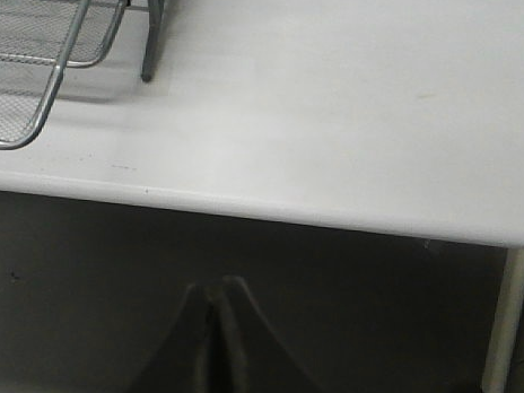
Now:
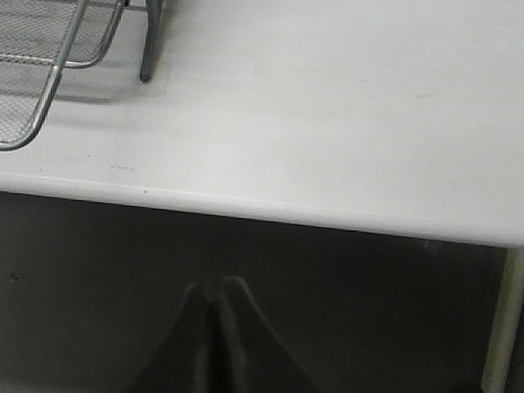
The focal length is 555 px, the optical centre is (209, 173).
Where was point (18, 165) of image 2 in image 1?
[20, 164]
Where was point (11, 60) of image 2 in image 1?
[13, 59]
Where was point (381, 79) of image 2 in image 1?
[382, 79]
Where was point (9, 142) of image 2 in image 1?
[11, 142]
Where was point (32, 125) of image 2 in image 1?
[34, 125]
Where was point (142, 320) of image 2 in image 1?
[143, 319]
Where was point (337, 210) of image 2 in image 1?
[338, 210]
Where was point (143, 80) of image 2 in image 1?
[145, 80]
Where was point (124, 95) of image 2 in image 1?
[126, 95]
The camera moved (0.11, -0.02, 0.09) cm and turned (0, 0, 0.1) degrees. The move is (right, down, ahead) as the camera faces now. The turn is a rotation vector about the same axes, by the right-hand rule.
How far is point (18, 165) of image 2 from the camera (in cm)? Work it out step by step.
Match in image 1: (20, 164)
Lens distortion: small
Corrected for the turn = (20, 164) rotated by (0, 0, -0.1) degrees = (20, 164)
Disparity in x = 20 − 18 = 2 px, too small to triangulate
Estimated depth ≈ 46.2 cm
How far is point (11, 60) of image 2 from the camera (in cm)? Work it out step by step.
Match in image 1: (13, 59)
Lens distortion: small
Corrected for the turn = (13, 59) rotated by (0, 0, -0.1) degrees = (13, 59)
Disparity in x = 13 − 11 = 2 px, too small to triangulate
Estimated depth ≈ 47.3 cm
